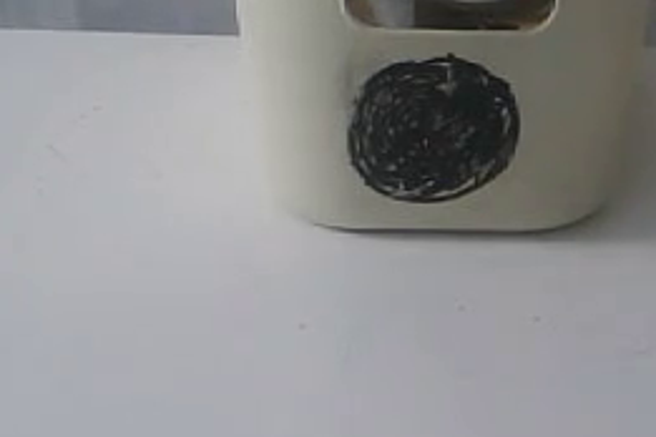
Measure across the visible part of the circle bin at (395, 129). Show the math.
Real span ≈ 15.5 cm
Edge pixels: (240, 11), (647, 11)
Span in pixels = 647 − 240 = 407 px
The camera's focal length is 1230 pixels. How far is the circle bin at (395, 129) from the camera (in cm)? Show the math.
Distance from the camera = focal length × real span / span in pixels = 1230 × 15.5 / 407 = 46.8 cm
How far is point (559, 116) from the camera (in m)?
0.483
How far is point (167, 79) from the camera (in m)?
0.640
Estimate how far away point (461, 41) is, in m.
0.459
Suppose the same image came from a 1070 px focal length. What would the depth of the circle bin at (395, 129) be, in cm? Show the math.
Distance from the camera = focal length × real span / span in pixels = 1070 × 15.5 / 407 = 40.7 cm
